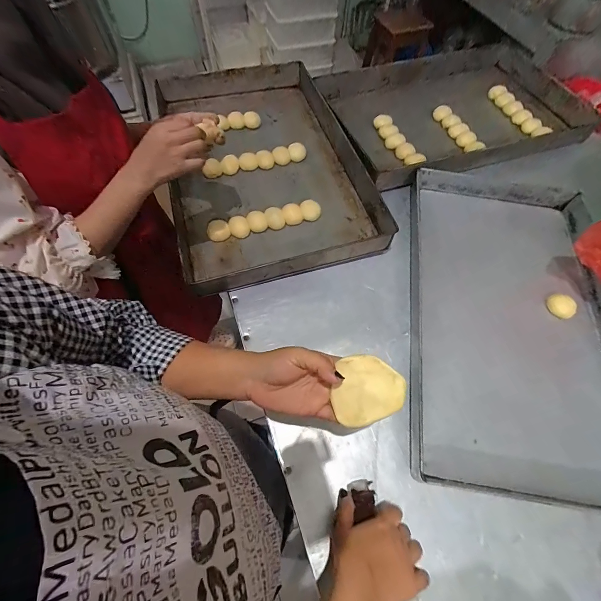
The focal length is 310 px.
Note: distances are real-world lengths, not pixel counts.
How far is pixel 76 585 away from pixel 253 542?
16.2 cm

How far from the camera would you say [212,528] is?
0.196m

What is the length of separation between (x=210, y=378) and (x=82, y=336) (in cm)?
13.3

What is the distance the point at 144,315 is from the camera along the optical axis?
0.406 m

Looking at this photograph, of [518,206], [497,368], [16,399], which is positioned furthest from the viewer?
[518,206]

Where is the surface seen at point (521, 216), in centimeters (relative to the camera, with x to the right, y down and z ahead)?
(53.2, -20.3, 74.8)

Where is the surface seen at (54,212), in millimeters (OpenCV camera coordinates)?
(-349, -125, 440)

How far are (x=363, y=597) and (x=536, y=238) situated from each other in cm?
80.8

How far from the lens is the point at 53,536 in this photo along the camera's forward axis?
11.2cm

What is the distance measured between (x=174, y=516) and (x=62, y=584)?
6.3 centimetres

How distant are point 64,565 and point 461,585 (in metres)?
0.514

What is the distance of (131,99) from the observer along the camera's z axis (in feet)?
6.251

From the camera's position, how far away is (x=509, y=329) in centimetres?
60.5

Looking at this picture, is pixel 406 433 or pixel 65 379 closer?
pixel 65 379

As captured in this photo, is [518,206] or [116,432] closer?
[116,432]

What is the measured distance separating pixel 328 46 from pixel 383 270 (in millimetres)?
2312

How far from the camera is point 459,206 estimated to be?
0.756m

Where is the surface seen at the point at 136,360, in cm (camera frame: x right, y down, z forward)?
(-18.7, 6.8, 35.4)

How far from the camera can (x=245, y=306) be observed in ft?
1.954

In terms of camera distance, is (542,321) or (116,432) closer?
(116,432)

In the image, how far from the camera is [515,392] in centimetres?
56.6

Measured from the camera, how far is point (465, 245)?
31.43 inches

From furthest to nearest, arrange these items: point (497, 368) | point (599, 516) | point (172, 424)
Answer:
point (497, 368) > point (599, 516) > point (172, 424)
